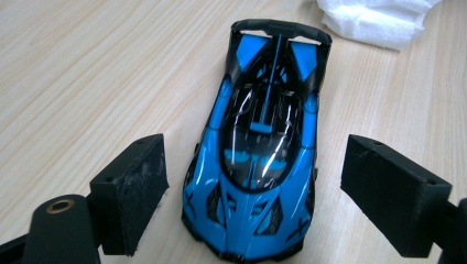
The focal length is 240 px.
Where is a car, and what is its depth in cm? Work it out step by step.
Pixel: (248, 195)
Endpoints: (201, 135), (315, 147)
Apparent span = √((315 − 201)² + (147 − 135)²) = 115 px
Physical span ≈ 6.4 cm
Distance from the camera = focal length × physical span / apparent span = 240 × 6.4 / 115 = 13.4 cm
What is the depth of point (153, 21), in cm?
21.9
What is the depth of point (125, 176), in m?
0.07
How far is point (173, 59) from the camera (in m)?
0.20
